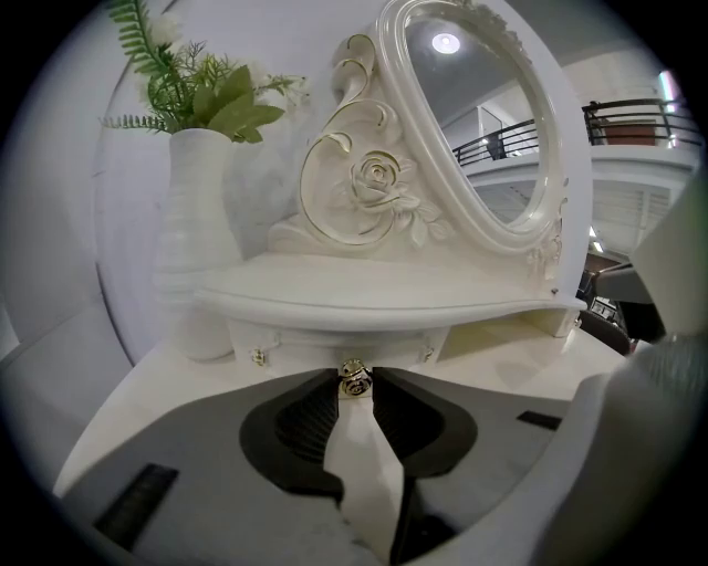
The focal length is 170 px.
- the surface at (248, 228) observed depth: 19.2 centimetres
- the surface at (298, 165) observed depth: 18.6 centimetres
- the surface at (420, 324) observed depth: 8.7 centimetres
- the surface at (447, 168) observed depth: 17.3 centimetres
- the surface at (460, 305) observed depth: 9.9 centimetres
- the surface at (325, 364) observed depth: 10.3 centimetres
